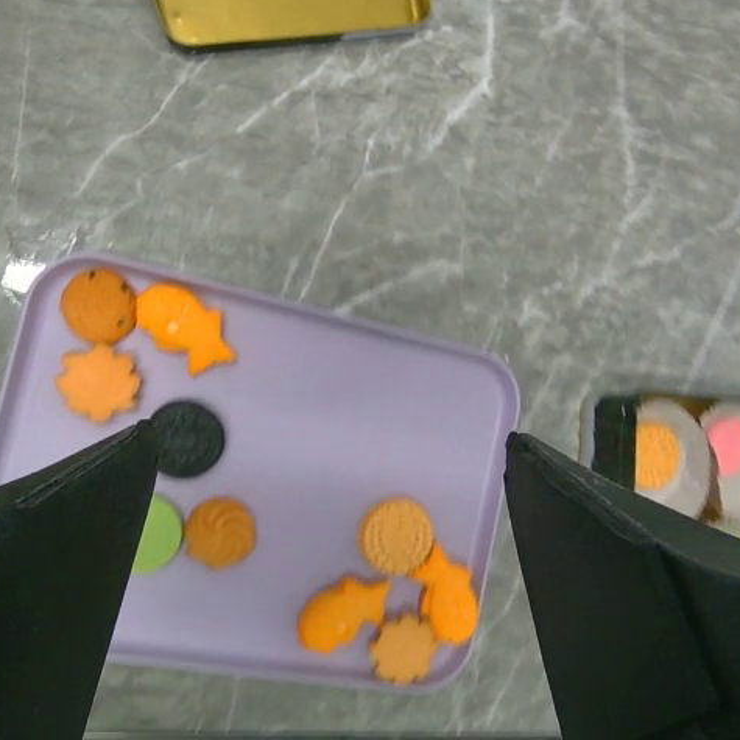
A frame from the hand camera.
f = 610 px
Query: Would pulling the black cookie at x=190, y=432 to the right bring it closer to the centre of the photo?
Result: Yes.
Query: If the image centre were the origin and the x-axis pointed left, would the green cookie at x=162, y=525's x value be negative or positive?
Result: Positive.
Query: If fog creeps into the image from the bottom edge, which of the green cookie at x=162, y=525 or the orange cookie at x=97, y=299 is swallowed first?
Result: The green cookie.
